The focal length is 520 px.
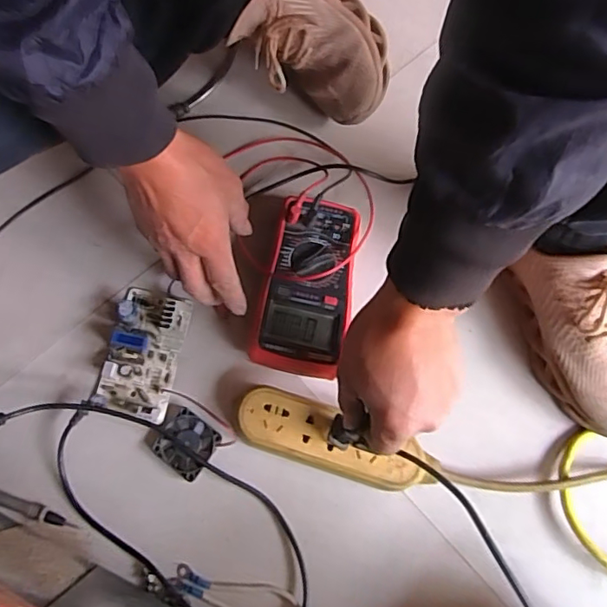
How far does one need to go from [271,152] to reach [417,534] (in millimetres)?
418

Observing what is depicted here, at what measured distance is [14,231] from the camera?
0.539 metres

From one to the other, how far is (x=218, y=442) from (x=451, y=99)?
0.368m

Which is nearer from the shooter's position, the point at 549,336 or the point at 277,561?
the point at 277,561

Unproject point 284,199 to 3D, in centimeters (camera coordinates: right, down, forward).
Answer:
(-2.2, -11.4, 56.3)

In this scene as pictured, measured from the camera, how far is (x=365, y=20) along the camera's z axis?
0.554m

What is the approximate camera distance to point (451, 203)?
11.66 inches

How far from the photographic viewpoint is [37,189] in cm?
55.5

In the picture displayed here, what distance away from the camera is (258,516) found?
0.501m

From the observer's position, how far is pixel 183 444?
1.648 ft

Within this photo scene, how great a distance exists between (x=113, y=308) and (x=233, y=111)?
11.20 inches

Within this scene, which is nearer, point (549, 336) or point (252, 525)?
point (252, 525)

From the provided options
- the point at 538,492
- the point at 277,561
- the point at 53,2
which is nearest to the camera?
the point at 53,2

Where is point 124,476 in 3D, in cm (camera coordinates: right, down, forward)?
(-16.8, 15.8, 49.5)

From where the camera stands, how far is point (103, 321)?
526mm

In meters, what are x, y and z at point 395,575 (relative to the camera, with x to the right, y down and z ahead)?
(0.077, 0.237, 0.517)

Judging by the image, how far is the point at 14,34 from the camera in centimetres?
23.9

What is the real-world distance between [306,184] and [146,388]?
0.272m

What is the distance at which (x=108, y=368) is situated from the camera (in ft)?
1.587

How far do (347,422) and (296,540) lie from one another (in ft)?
0.418

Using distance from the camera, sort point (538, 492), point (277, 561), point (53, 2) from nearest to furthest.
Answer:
point (53, 2) < point (277, 561) < point (538, 492)

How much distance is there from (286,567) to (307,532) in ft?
0.109

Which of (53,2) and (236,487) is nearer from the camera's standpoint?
(53,2)
